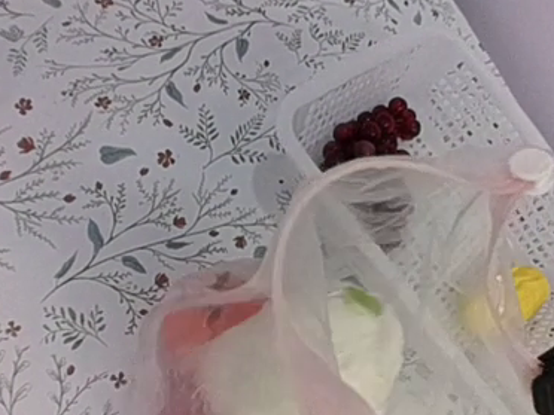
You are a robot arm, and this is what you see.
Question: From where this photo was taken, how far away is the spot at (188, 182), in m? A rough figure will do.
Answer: about 0.45 metres

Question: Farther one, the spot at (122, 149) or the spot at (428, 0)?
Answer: the spot at (428, 0)

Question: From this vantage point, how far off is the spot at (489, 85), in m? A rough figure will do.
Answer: about 0.49 metres

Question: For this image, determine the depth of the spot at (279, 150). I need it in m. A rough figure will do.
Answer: about 0.49 metres

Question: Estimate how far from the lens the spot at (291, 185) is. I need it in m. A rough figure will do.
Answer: about 0.48 metres

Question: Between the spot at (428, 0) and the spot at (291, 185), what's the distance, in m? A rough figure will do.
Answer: about 0.39 metres

